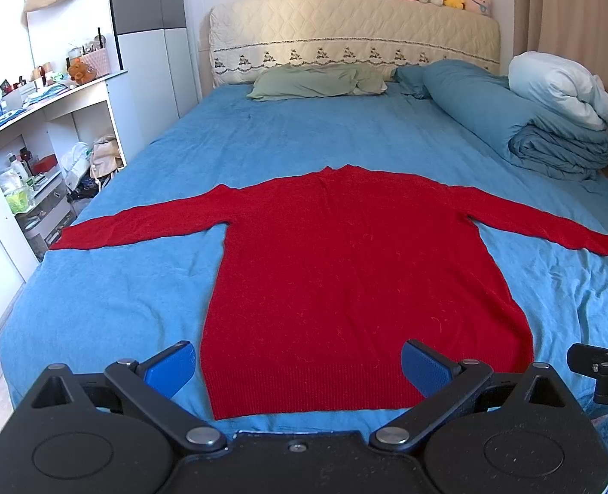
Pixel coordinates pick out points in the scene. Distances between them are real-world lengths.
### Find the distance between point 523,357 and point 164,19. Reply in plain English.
Approximately 202.9 centimeters.

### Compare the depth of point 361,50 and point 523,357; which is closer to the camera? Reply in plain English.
Looks like point 523,357.

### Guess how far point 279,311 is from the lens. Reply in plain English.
Looks like 42.4 centimeters.

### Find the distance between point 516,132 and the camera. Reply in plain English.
It's about 75.2 centimeters away.

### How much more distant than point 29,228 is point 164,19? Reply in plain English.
Around 43.6 centimeters deeper.

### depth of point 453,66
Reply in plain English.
Roughly 118.6 centimeters.

